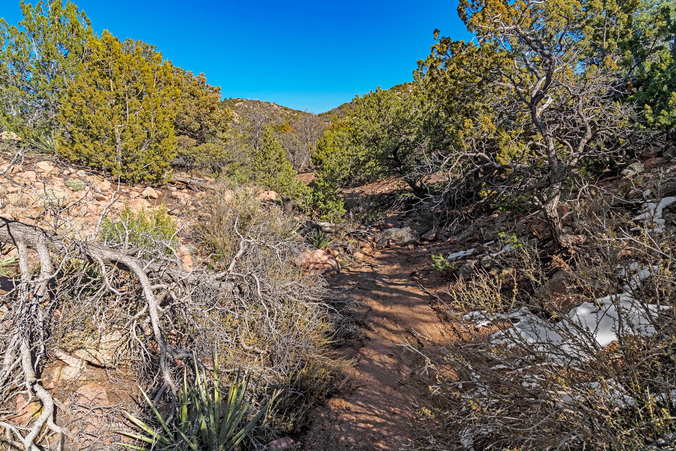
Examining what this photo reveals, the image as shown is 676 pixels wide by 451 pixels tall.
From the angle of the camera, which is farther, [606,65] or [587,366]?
[606,65]

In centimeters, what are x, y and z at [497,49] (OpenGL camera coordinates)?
(382, 419, -701)

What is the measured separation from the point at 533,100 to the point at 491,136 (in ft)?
4.92

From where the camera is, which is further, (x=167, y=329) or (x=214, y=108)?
(x=214, y=108)

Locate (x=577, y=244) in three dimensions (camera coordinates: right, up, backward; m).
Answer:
(4.14, -0.32, -5.08)

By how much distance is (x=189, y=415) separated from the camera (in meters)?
2.80

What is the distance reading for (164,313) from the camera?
3426 millimetres

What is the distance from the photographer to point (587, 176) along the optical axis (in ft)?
22.1

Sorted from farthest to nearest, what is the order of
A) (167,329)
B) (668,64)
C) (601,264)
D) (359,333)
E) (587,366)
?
(668,64)
(359,333)
(167,329)
(601,264)
(587,366)

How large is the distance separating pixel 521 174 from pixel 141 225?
6.87 metres

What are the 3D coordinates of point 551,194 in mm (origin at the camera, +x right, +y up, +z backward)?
(3570, 516, -4914)

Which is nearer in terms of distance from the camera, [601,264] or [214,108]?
[601,264]

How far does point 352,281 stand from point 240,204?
3.28m

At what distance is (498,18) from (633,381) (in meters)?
5.26

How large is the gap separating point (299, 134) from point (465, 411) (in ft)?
79.5

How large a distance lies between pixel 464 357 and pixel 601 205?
3.75m

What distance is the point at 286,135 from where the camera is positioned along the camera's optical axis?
22797 mm

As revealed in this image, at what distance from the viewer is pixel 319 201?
10539 millimetres

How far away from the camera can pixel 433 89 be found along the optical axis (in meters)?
9.23

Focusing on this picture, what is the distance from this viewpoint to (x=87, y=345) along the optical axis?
11.0ft

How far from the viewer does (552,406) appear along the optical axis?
6.46ft

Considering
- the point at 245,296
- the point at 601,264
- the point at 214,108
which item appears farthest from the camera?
the point at 214,108

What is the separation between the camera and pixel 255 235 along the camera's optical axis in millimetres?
6086
